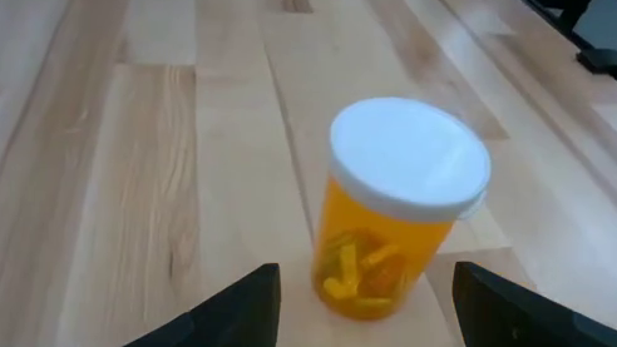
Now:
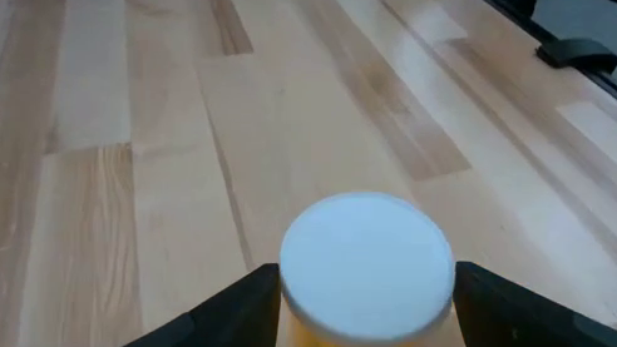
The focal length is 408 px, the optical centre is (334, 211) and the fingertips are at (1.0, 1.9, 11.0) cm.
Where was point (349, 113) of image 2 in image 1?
[398, 76]
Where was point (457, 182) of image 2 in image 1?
[495, 148]
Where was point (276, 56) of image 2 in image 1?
[333, 20]
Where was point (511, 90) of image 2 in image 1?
[550, 84]
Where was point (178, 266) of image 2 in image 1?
[234, 171]
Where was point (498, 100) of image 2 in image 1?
[538, 90]
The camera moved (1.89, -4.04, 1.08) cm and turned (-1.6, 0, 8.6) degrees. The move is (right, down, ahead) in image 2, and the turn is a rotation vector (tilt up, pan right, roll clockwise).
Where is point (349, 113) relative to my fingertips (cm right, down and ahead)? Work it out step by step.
Match in image 1: (398, 76)
Lens distortion: small
Corrected for the turn = (398, 76) rotated by (1.6, 0, -8.6) degrees = (377, 55)
Disparity in y = 55 − 113 = -58 px
Pixels from centre = 55 − 211 = -156 px
Depth = (focal length × move down − pixels from centre × move ahead) / disparity = (408 × (-4.04) − (-156) × 1.08) / (-58) = (-1648.32 − (-168.48)) / (-58) = -1479.84 / (-58) = 25.5 cm
Right of the camera = (x − centre x) × depth / focal length = (349 − 334) × 25.5 / 408 = 0.9 cm
Down from the camera = (y − centre y) × depth / focal length = (113 − 211) × 25.5 / 408 = -6.1 cm
Offset = (right, down, depth) − fingertips = (0.9, -6.1, 25.5) − (1.0, 1.9, 11.0) = (-0.1, -8.0, 14.5) cm
Is that point where the fingertips would close? no
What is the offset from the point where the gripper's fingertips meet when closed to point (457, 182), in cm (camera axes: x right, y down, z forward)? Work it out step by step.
Match in image 1: (495, 148)
Lens distortion: small
Corrected for the turn = (495, 148) rotated by (1.6, 0, -8.6) degrees = (484, 113)
Disparity in y = 113 − 182 = -69 px
Pixels from centre = 113 − 211 = -98 px
Depth = (focal length × move down − pixels from centre × move ahead) / disparity = (408 × (-4.04) − (-98) × 1.08) / (-69) = (-1648.32 − (-105.84)) / (-69) = -1542.48 / (-69) = 22.4 cm
Right of the camera = (x − centre x) × depth / focal length = (457 − 334) × 22.4 / 408 = 6.8 cm
Down from the camera = (y − centre y) × depth / focal length = (182 − 211) × 22.4 / 408 = -1.6 cm
Offset = (right, down, depth) − fingertips = (6.8, -1.6, 22.4) − (1.0, 1.9, 11.0) = (5.8, -3.5, 11.4) cm
Is that point where the fingertips would close? no
